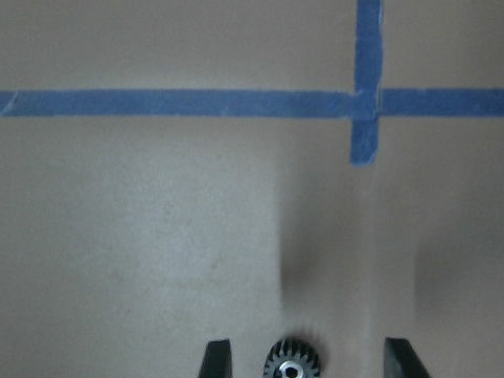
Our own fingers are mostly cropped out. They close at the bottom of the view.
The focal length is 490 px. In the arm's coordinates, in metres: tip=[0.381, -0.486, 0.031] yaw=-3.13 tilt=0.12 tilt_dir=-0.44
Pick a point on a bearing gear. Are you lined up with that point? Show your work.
Bearing gear: at (293, 361)
Going straight down, the gripper lands at: (310, 333)
Offset right in the picture ≈ -0.006 m
Offset up in the picture ≈ -0.009 m
Picture right, in the arm's axes = (cos(yaw), sin(yaw)) = (cos(-3.13), sin(-3.13)) = (-1.000, -0.012)
Picture up, in the arm's axes = (-sin(yaw), cos(yaw)) = (0.012, -1.000)
Move = offset right × picture right + offset up × picture up = -0.006 × (-1.000, -0.012) + (-0.009) × (0.012, -1.000) = (0.006, 0.009) m
Target = tip + move = (0.381, -0.486) + (0.006, 0.009) = (0.387, -0.477) m
Length of the move = √(0.006² + 0.009²) = 0.011 m
Lined up (within 0.02 m)? 0.011 < 0.02, so yes
